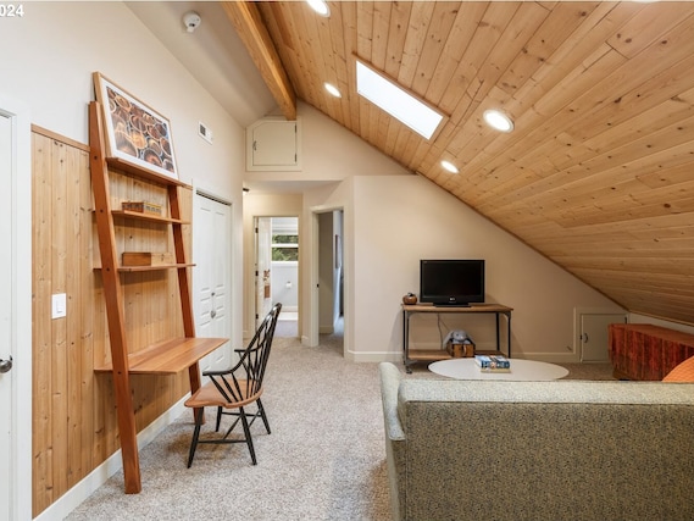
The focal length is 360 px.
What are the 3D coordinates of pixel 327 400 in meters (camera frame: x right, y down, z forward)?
(-0.18, 1.31, 3.37)

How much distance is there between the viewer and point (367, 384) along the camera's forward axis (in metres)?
3.77

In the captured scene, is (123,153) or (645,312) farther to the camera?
(645,312)

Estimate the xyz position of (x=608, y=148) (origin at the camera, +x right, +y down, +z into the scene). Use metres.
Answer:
(1.39, -0.60, 1.86)

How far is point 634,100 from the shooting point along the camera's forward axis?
4.89 ft

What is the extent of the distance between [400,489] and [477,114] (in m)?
2.19

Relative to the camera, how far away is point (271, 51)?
326 cm

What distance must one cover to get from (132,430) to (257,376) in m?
0.76

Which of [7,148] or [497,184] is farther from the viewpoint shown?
[497,184]

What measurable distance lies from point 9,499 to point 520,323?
4752 mm

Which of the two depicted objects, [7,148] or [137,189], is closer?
[7,148]

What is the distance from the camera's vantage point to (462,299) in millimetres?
4395

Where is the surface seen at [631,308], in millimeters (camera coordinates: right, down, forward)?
(3446, 576, 4233)

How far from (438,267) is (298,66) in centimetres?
273

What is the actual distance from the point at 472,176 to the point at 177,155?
2675 mm

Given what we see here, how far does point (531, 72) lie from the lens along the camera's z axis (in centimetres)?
170

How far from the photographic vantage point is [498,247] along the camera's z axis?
4.58 meters

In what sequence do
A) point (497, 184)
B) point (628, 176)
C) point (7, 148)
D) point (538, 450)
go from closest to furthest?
point (538, 450), point (7, 148), point (628, 176), point (497, 184)

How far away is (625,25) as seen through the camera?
4.05 ft

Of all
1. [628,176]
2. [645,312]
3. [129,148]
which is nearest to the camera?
[628,176]

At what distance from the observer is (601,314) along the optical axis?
4.43 m

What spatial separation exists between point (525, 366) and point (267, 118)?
4219 mm

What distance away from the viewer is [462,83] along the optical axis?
2132mm
